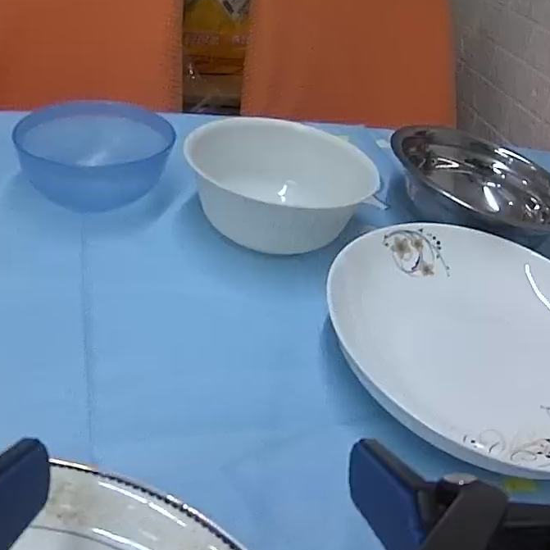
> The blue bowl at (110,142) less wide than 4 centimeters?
no
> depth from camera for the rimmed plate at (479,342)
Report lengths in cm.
approx. 31.7 centimeters
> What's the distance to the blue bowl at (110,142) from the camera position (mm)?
approx. 407 millimeters
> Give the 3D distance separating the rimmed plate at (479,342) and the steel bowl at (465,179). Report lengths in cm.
approx. 16.3 centimeters
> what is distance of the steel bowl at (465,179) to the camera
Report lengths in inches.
approx. 16.8 inches
